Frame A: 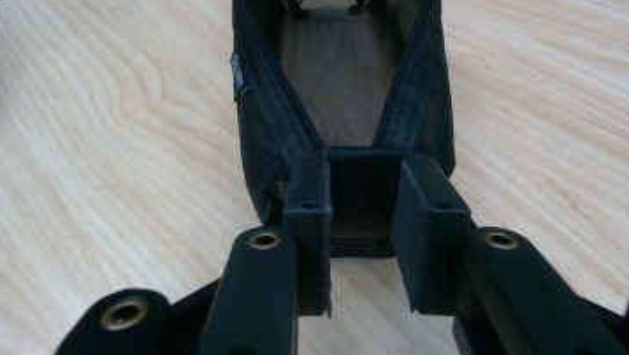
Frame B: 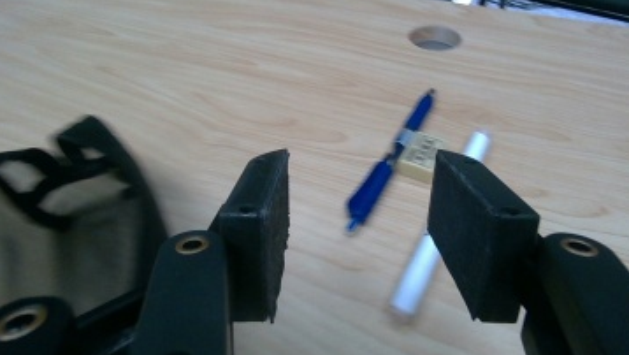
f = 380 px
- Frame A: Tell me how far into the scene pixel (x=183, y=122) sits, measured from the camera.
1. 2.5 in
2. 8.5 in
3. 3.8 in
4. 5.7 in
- 2.
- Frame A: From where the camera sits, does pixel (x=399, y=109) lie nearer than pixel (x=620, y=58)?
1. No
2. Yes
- 2.
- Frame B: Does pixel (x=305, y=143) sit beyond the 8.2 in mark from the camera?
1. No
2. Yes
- 2.
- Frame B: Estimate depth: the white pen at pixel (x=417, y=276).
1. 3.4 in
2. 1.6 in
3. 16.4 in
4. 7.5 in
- 4.
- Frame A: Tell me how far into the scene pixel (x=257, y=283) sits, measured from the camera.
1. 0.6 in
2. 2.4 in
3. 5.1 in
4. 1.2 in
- 2.
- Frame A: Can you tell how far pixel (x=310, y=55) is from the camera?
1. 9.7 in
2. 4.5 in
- 1.
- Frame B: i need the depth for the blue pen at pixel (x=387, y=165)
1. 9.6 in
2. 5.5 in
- 1.
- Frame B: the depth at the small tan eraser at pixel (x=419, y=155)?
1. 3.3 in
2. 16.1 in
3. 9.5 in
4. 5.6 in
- 3.
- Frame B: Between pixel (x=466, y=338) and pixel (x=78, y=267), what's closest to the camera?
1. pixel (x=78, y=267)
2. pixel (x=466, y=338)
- 2.
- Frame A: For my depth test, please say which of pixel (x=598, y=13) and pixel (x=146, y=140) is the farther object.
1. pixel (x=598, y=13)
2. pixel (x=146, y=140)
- 1.
